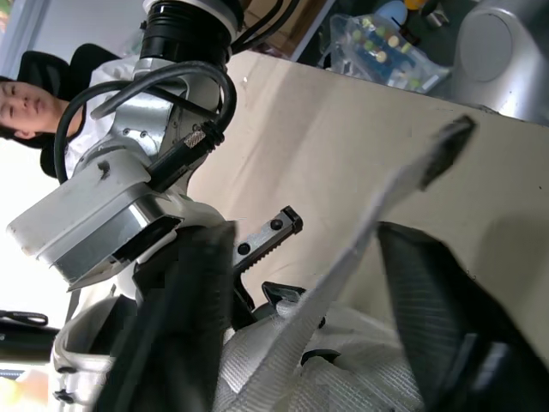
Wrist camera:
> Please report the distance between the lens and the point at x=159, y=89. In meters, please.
roughly 0.184 meters
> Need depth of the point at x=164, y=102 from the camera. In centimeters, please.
roughly 18.8 centimeters
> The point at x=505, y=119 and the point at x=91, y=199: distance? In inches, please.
roughly 5.9 inches
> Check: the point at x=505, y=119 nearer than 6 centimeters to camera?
no
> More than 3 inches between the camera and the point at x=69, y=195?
yes
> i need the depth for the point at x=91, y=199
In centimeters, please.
roughly 10.3 centimeters
